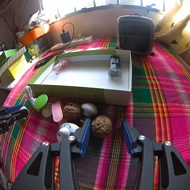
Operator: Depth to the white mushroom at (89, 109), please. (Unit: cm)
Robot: Along the camera's viewing axis, the white mushroom at (89, 109) is 12.2 cm out.
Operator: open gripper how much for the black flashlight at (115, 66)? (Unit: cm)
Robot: The black flashlight at (115, 66) is approximately 2.4 cm in width.
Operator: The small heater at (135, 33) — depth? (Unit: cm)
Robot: The small heater at (135, 33) appears at a camera distance of 20.0 cm.
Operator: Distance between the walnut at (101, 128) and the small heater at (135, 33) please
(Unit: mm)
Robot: As the crow flies, the walnut at (101, 128) to the small heater at (135, 33) is 257 mm.
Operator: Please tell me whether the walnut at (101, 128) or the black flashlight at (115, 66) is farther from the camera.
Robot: When the walnut at (101, 128) and the black flashlight at (115, 66) are compared by camera distance, the farther is the black flashlight.
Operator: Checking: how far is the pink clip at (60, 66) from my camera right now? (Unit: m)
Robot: The z-distance from the camera to the pink clip at (60, 66) is 0.224 m.
